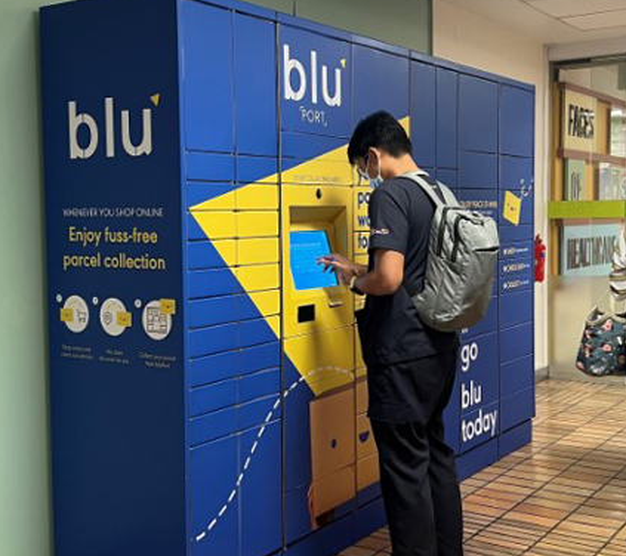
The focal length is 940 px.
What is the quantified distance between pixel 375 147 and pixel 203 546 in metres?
1.43

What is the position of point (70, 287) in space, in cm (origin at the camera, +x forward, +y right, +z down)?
(320, -83, 3)

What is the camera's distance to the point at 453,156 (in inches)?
178

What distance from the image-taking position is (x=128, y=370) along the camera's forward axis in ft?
10.1

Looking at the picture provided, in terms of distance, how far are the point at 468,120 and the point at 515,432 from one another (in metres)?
1.81

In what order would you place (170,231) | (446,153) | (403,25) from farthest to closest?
1. (403,25)
2. (446,153)
3. (170,231)

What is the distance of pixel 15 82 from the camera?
3150 millimetres

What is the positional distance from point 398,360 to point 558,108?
510 centimetres

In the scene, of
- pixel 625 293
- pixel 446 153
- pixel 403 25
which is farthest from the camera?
pixel 403 25

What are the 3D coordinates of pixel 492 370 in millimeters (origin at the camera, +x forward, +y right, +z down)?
(4945, 950, 491)

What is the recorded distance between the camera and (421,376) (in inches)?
121

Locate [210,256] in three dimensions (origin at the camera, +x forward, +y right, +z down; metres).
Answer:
(3.00, -0.33, -0.07)

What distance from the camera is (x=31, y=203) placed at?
322 centimetres

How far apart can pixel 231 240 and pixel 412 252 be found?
60cm

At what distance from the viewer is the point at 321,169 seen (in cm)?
357

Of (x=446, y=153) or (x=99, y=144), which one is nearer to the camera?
(x=99, y=144)

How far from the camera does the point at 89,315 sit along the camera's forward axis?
316 cm

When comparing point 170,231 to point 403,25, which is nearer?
point 170,231

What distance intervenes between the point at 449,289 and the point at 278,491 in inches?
38.8

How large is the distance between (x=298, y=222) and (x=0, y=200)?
1068 millimetres

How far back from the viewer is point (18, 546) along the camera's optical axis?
127 inches

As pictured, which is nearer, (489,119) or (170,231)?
(170,231)

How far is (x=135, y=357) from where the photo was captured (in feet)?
9.97
